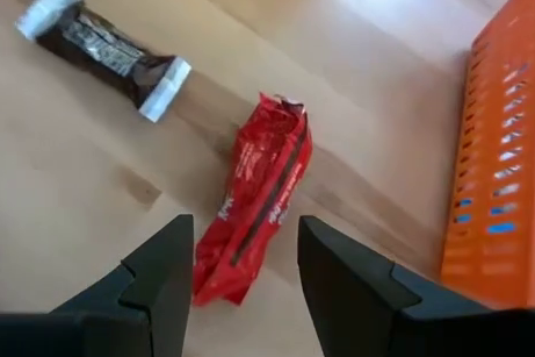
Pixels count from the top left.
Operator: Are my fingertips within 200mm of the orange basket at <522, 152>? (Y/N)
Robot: Y
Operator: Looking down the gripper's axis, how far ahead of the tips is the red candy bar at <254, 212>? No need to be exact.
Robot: 3cm
